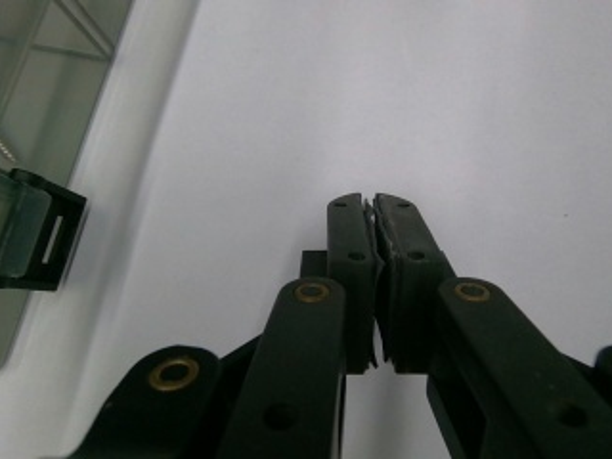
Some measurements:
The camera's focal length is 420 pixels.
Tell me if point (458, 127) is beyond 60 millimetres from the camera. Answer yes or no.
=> Yes.
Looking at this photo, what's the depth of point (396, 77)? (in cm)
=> 12.5
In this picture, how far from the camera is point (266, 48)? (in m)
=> 0.131
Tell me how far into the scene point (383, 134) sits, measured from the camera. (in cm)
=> 12.2
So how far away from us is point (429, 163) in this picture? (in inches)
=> 4.7
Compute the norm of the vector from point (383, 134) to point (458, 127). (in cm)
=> 2.3
